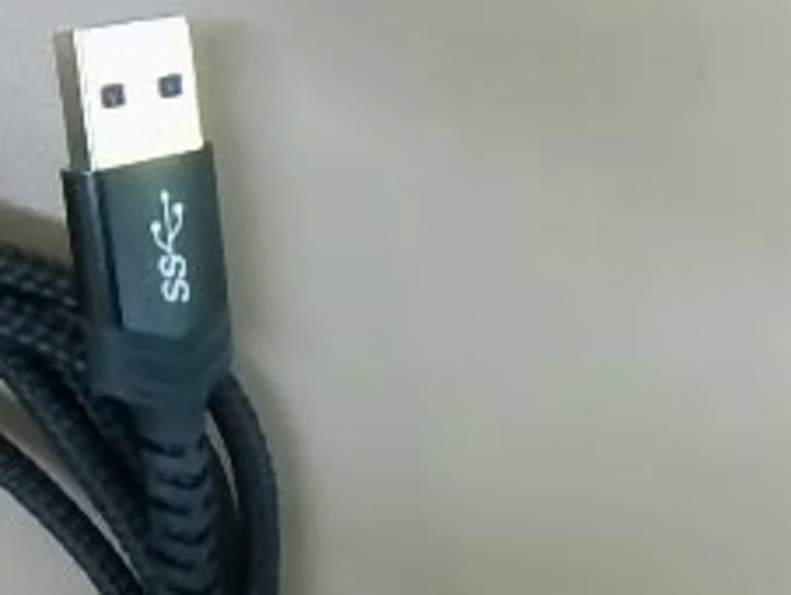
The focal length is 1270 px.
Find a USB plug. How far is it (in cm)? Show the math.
Location: (141, 155)
Endpoints: (123, 26), (166, 426)
Size in pixels = √((166 − 123)² + (426 − 26)²) = 402 px
Physical size ≈ 3.6 cm
Depth = focal length × physical size ÷ size in pixels = 1270 × 3.6 ÷ 402 = 11.4 cm
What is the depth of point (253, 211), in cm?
12.9
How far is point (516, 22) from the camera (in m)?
0.12
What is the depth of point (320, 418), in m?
0.14
